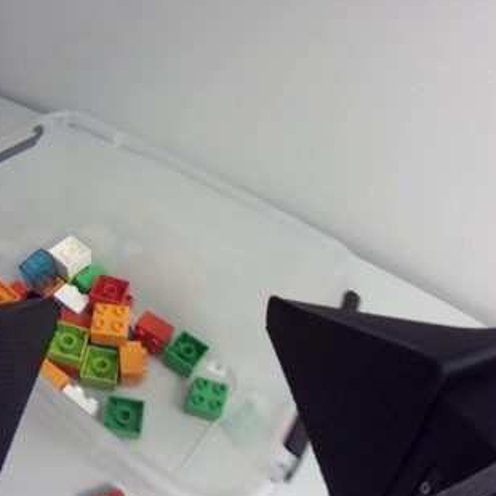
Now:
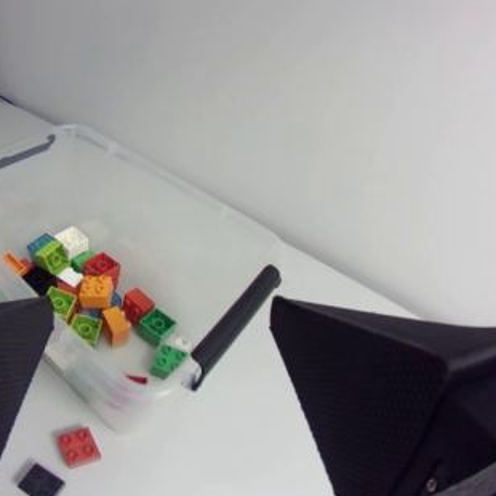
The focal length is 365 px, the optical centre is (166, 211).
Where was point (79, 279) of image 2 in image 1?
[84, 302]
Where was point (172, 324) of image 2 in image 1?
[204, 349]
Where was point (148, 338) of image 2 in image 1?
[175, 368]
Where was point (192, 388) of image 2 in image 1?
[285, 480]
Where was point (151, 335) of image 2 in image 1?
[179, 364]
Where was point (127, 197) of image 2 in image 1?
[141, 200]
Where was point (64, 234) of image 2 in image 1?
[61, 246]
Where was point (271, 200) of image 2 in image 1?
[293, 187]
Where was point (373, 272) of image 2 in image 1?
[406, 262]
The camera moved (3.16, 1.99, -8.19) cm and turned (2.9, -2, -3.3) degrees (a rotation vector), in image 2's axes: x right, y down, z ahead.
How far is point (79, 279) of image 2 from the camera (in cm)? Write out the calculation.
Match in image 1: (84, 302)
Lens distortion: small
Without the rotation = (84, 302) rotated by (-2.9, 2, 3.3) degrees = (91, 317)
Shift in y = 317 - 279 = 38 px
Pixels from centre = 317 - 211 = 106 px
Depth = (focal length × move down - pixels from centre × move ahead) / shift = (365 × 1.99 - 106 × (-8.19)) / 38 = (726.35 - (-868.14)) / 38 = 1594.49 / 38 = 42.0 cm
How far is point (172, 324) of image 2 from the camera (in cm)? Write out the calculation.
Match in image 1: (204, 349)
Lens distortion: too large to triangulate
Depth by eye ≈ 39.8 cm
